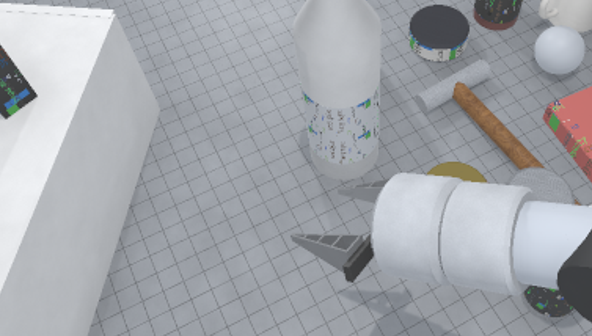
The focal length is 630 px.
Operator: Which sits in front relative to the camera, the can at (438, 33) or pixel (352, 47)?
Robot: pixel (352, 47)
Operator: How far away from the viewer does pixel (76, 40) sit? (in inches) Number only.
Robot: 28.0
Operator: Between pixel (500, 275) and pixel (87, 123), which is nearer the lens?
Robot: pixel (500, 275)
